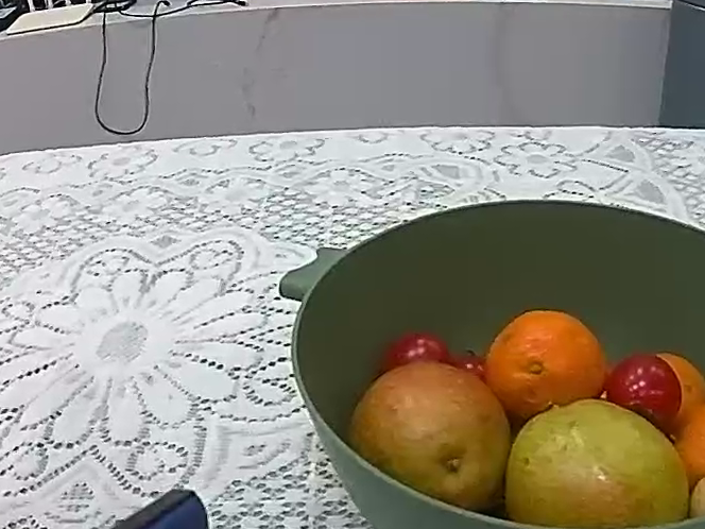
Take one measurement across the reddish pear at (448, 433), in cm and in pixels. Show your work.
Actual size ≈ 5.7 cm
Edges: (356, 403), (509, 454)
Size in pixels = √((509 − 356)² + (454 − 403)²) = 161 px
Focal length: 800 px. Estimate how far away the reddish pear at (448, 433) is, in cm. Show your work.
Depth = focal length × actual size ÷ size in pixels = 800 × 5.7 ÷ 161 = 28.3 cm
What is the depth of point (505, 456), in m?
0.279
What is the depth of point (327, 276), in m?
0.308
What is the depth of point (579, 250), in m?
0.365
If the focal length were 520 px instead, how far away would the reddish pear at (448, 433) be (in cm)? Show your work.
Depth = focal length × actual size ÷ size in pixels = 520 × 5.7 ÷ 161 = 18.4 cm
